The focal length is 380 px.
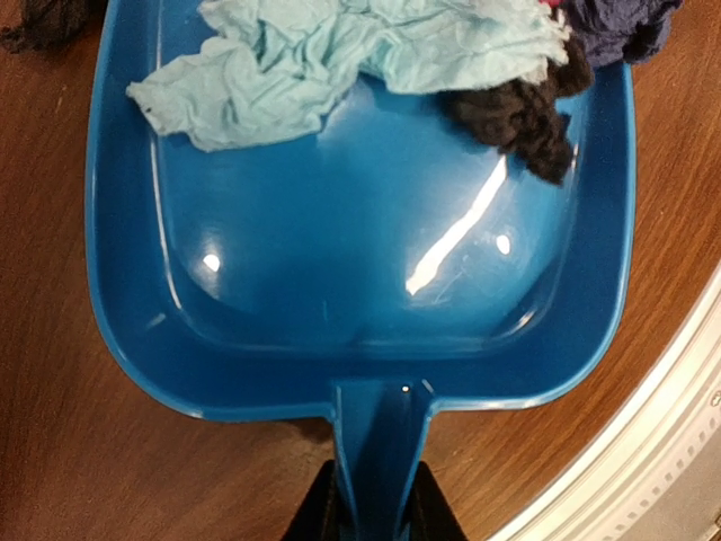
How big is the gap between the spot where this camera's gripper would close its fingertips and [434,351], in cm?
3.9

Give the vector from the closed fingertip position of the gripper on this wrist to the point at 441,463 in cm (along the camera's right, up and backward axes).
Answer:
(2.3, -0.9, -2.4)

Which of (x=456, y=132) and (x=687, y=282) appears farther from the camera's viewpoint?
(x=687, y=282)

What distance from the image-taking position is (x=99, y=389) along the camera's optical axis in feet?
0.28

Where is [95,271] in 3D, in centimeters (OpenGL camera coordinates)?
(-5.1, 0.2, -5.8)

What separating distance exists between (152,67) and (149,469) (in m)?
0.11

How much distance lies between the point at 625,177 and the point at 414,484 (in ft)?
0.29

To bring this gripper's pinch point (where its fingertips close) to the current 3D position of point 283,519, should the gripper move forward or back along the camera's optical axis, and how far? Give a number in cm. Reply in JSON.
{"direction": "forward", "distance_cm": 2.0}

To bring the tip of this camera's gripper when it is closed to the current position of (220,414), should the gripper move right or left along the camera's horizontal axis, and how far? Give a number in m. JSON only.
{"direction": "left", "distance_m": 0.030}

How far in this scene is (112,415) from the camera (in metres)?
0.09

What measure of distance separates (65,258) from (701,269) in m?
0.22

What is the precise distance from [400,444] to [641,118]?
0.394 ft

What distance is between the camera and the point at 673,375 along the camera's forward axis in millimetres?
135

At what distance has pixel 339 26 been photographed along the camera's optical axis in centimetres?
6.2

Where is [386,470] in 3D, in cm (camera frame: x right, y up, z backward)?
(0.4, -4.1, -7.5)

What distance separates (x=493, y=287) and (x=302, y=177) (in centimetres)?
5.4

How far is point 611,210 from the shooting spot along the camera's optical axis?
80mm

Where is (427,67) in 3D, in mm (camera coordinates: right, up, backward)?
(11, 41, -63)

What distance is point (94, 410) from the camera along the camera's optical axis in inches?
3.47

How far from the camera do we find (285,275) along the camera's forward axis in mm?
85

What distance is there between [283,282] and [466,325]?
1.85 inches

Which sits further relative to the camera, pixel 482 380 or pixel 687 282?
pixel 687 282

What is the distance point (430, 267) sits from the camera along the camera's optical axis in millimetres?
90

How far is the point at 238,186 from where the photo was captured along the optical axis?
3.07 inches
